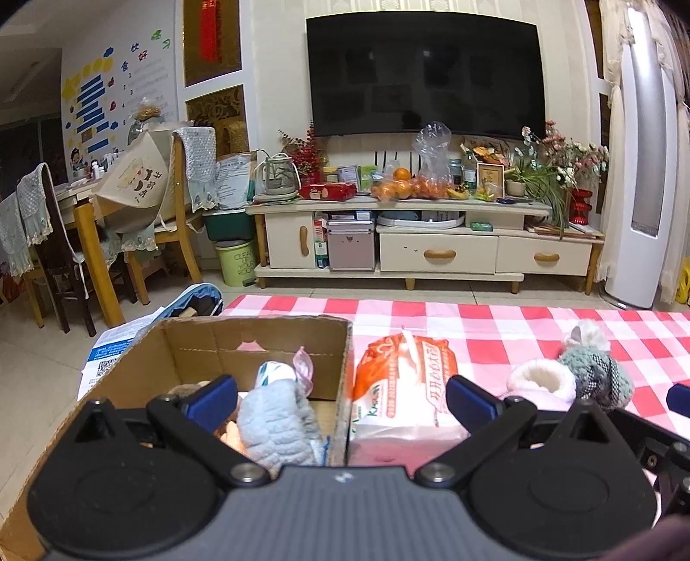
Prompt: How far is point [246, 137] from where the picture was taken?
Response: 147.5 cm.

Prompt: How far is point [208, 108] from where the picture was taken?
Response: 141.3 cm.

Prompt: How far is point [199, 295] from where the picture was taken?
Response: 55.9 cm.

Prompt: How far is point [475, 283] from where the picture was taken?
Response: 141.7 cm.

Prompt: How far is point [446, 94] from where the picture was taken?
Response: 118.4 cm.

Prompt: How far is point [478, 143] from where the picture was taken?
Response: 129.7 cm.

